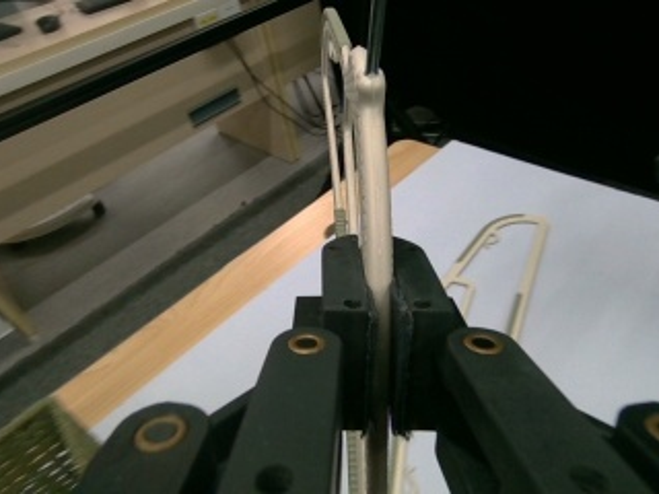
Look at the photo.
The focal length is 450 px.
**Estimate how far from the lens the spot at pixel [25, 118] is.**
0.91 meters

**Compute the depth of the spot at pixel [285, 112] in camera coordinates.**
1.79 meters

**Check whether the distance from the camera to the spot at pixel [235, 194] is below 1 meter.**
no

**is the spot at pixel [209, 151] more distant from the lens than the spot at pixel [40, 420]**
yes

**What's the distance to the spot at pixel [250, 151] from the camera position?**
2.07 meters

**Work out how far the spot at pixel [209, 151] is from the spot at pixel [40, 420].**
1.94 meters

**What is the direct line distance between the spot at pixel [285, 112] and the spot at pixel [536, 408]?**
1.83 meters

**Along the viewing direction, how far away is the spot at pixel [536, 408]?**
0.06 meters

